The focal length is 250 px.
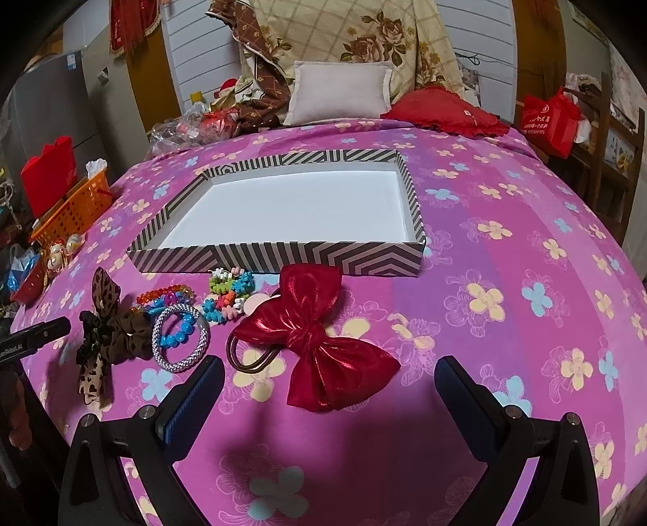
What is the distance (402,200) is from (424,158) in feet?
0.646

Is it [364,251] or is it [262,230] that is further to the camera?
[262,230]

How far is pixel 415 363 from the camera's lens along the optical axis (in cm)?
15.3

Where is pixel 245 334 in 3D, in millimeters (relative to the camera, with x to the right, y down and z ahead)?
(-56, 33, 164)

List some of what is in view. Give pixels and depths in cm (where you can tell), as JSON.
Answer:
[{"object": "brown scrunchie", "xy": [125, 338], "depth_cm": 16.7}, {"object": "silver-and-blue bracelet", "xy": [180, 338]}, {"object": "red bow hair tie", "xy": [320, 340]}, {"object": "striped box", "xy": [279, 259], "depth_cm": 20.6}, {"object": "red bag", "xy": [546, 117]}]

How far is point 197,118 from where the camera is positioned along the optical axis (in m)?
0.817

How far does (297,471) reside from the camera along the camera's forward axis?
0.377 ft

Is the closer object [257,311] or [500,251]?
[257,311]

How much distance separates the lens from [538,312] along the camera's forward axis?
6.29 inches

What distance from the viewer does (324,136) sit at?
513mm

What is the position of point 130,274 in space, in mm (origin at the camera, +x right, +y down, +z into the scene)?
(-266, -17, 261)

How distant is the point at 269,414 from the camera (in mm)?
141

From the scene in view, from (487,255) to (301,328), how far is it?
0.195 metres

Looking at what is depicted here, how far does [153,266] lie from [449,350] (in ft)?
1.011

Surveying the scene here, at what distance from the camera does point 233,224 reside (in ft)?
0.959

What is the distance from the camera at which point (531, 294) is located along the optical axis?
173 mm

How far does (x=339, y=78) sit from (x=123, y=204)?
89.2 cm
